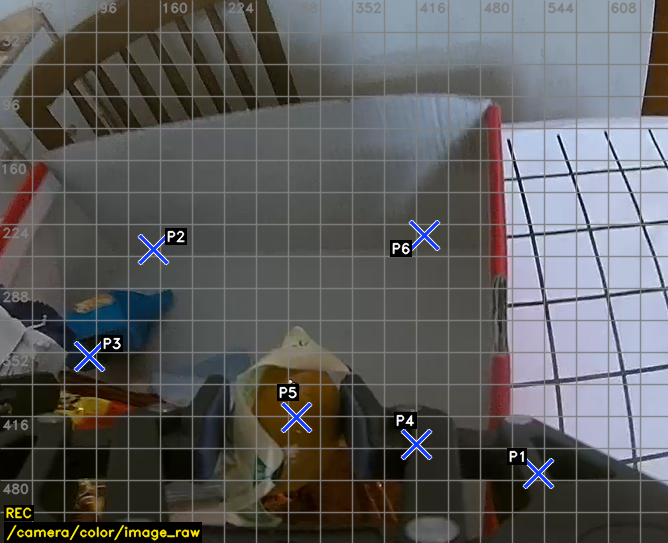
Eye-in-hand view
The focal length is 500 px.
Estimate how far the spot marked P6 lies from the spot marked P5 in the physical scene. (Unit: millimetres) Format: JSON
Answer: {"estimate_mm": 193}
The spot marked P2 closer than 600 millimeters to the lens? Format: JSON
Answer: {"estimate": true}
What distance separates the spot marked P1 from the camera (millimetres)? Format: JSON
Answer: {"estimate_mm": 70}
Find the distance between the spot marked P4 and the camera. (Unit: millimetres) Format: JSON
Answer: {"estimate_mm": 83}
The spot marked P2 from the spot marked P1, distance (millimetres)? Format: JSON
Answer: {"estimate_mm": 328}
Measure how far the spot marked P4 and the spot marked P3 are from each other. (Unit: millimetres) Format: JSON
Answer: {"estimate_mm": 237}
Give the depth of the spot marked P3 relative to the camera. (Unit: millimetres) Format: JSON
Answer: {"estimate_mm": 263}
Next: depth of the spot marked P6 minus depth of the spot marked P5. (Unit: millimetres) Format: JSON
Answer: {"estimate_mm": 174}
